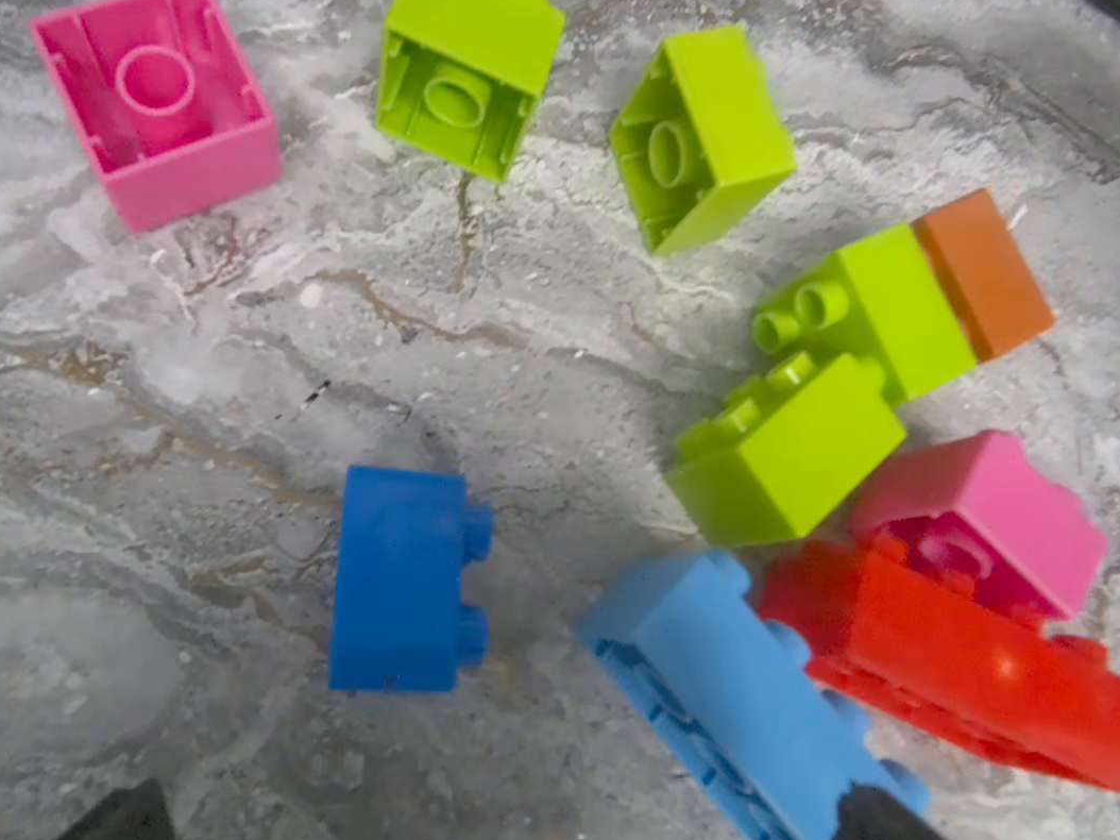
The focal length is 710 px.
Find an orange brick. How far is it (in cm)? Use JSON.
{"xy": [979, 265], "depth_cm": 15.0}
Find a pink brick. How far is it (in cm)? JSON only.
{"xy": [143, 56], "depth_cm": 12.9}
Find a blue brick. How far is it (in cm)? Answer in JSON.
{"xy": [405, 633], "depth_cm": 10.9}
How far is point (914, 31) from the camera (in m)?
0.206
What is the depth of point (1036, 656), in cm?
13.3
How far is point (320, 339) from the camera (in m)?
0.148
